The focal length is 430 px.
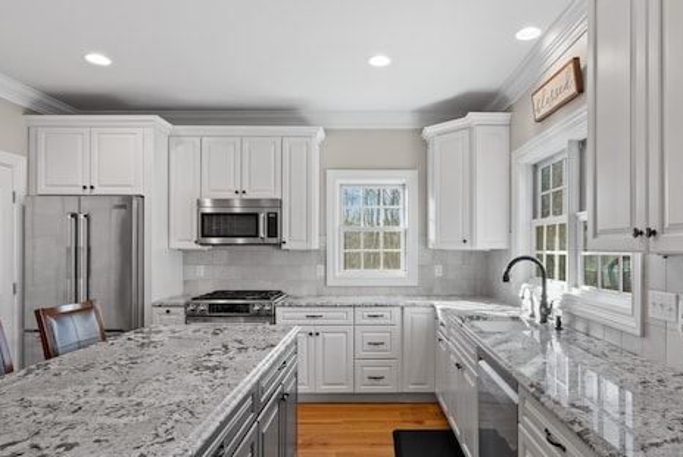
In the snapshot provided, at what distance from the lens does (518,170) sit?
3294 millimetres

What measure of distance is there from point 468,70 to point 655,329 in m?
2.21

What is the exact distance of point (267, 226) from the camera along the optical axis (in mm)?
3939

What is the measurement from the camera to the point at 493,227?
3.47 meters

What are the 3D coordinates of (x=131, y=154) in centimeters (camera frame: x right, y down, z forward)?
(-175, -62, 379)

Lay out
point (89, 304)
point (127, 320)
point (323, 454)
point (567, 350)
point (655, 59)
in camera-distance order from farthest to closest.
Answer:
point (127, 320), point (323, 454), point (89, 304), point (567, 350), point (655, 59)

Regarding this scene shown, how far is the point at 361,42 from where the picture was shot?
2.75 m

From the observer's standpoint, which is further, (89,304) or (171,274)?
(171,274)

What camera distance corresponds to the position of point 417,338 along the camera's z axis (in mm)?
3621

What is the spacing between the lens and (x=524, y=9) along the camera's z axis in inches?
90.2

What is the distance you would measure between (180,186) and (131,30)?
5.17 feet

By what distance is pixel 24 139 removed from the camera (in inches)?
151

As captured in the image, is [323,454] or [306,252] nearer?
[323,454]

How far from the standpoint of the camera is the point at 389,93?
3676mm

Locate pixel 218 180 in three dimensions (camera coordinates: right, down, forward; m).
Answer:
(-1.11, -0.43, 4.03)

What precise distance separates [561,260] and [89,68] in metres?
3.67

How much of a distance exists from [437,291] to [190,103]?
294cm

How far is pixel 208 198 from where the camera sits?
4.02m

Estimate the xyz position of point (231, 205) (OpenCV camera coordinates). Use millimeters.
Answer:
(-979, -202, 3982)

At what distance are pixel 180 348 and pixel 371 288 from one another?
8.15 ft

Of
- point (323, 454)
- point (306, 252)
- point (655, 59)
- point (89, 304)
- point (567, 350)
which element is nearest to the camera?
point (655, 59)

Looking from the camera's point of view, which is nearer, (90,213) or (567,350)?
(567,350)

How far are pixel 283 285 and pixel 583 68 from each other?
313 cm
